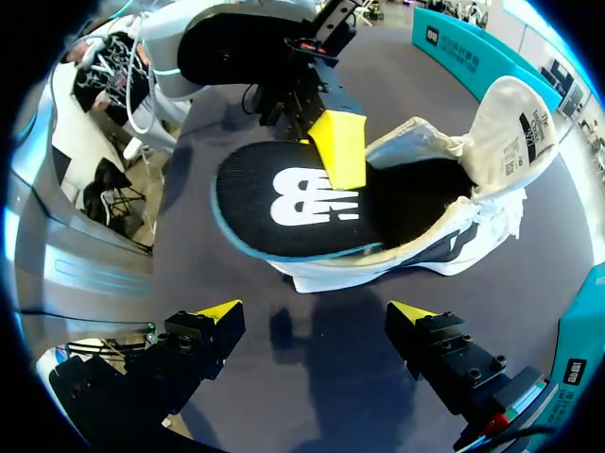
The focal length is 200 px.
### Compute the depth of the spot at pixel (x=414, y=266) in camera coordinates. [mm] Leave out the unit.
182

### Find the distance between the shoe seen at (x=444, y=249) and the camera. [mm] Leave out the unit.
125

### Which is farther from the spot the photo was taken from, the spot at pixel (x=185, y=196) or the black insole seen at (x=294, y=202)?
spot at pixel (x=185, y=196)

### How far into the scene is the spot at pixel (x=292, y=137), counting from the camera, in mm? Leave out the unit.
116

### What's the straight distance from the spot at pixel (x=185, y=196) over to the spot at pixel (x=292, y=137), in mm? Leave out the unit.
237

